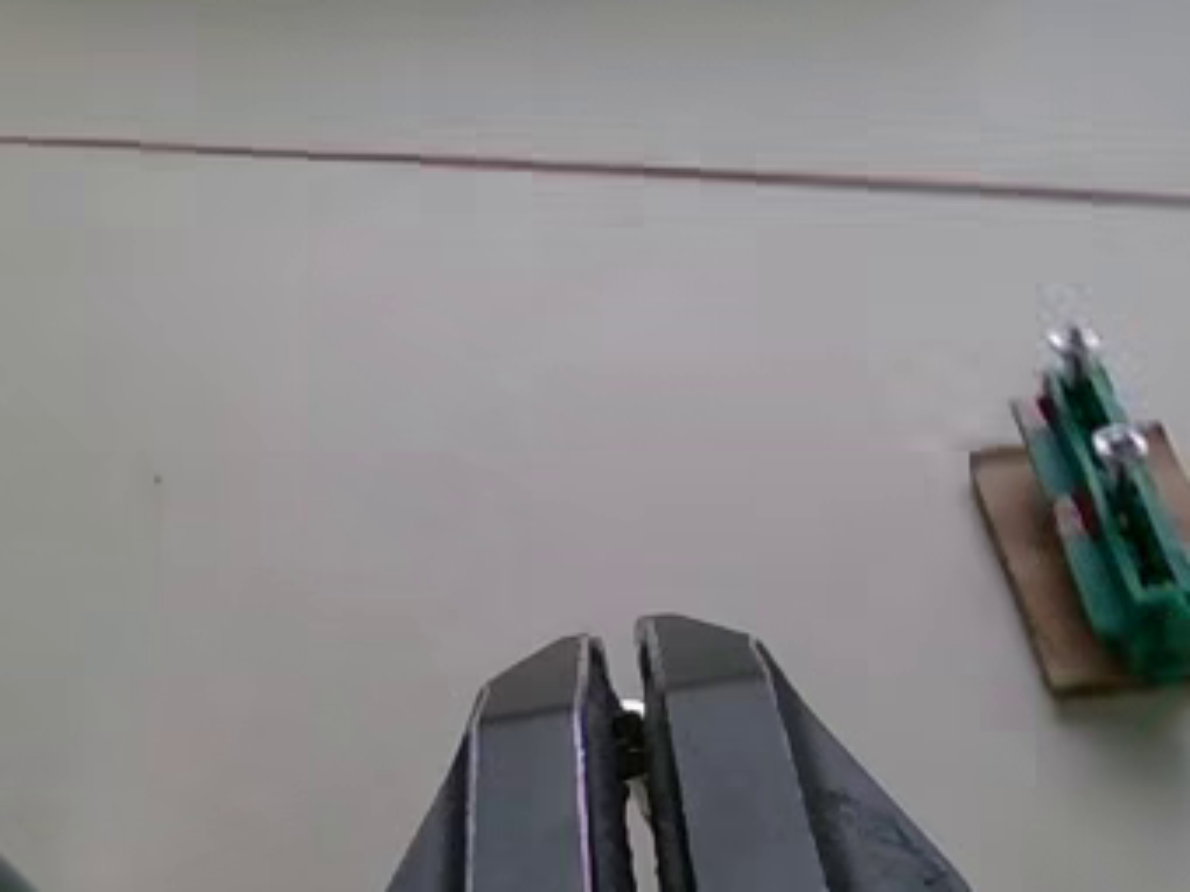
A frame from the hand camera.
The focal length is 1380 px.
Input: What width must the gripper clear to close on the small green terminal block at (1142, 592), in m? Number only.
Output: 0.013
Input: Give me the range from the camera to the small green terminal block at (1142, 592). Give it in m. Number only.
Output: 0.159
